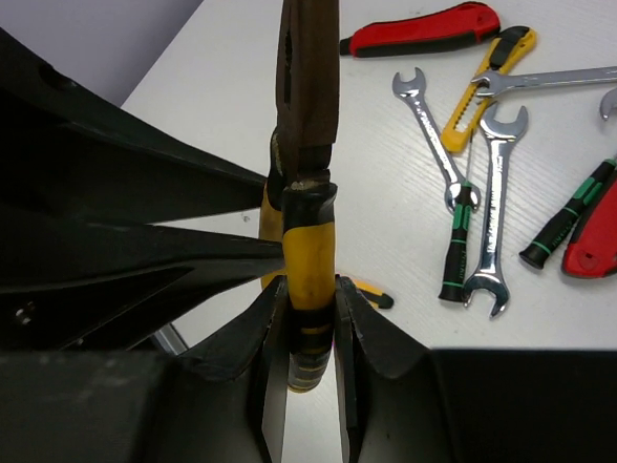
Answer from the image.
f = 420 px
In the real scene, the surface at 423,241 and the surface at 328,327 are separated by 24.6 centimetres, point to point.
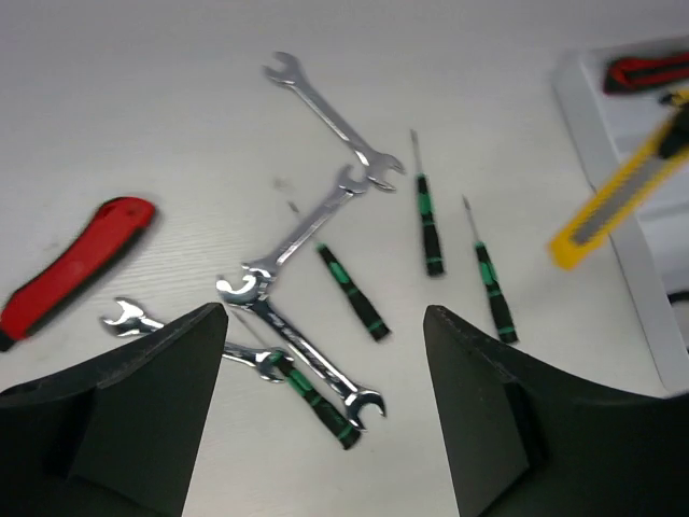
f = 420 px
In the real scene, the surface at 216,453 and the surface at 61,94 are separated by 33.2 centimetres, point to point.
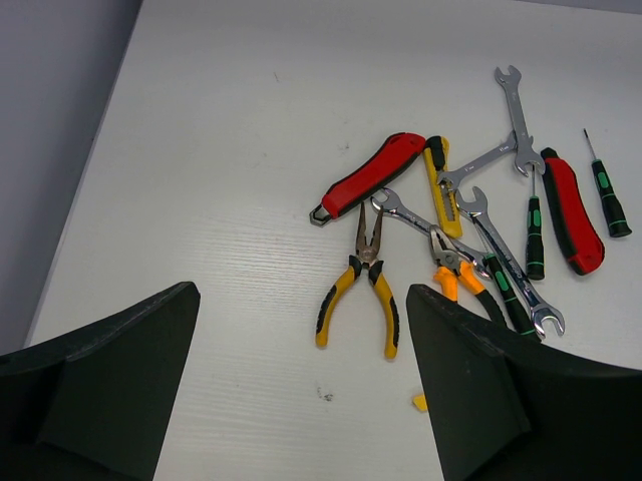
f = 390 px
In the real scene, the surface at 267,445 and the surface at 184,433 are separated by 7.5 centimetres, point to point.
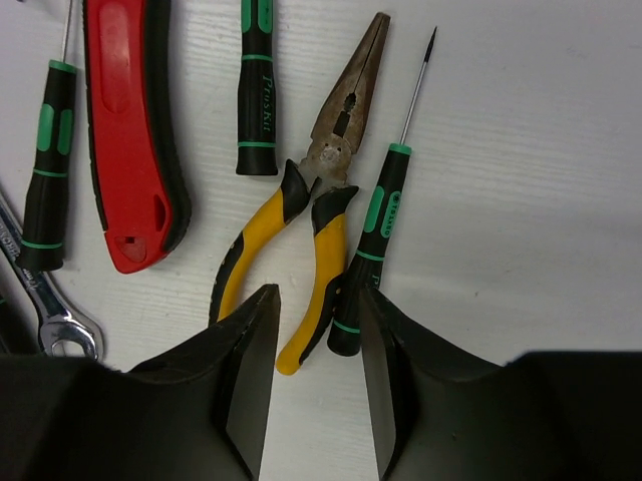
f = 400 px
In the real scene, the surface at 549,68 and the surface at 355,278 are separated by 11.9 centimetres, point to point.
